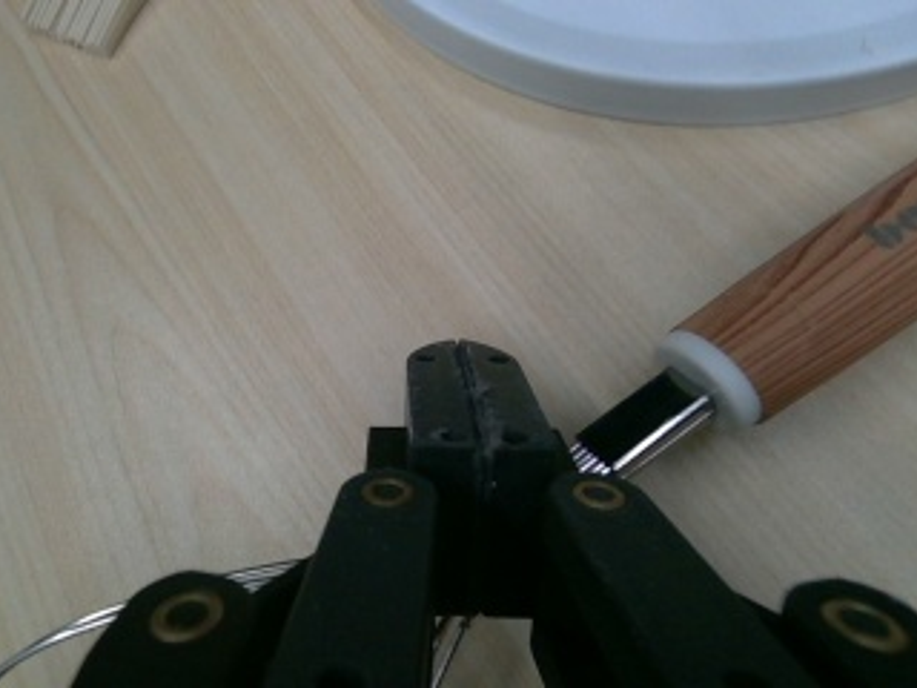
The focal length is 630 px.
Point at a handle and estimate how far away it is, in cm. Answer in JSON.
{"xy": [875, 268], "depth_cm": 10.3}
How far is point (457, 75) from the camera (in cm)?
14.8
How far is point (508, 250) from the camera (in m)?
0.132
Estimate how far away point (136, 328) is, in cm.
14.3
